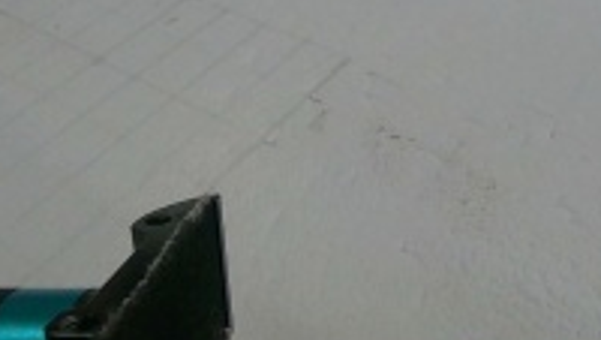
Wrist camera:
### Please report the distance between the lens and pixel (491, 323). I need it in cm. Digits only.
15.7

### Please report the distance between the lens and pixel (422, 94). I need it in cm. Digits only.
21.8

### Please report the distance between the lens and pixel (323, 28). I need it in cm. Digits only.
24.9

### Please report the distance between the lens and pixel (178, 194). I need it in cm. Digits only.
20.0

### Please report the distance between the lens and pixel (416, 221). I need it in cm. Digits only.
18.2

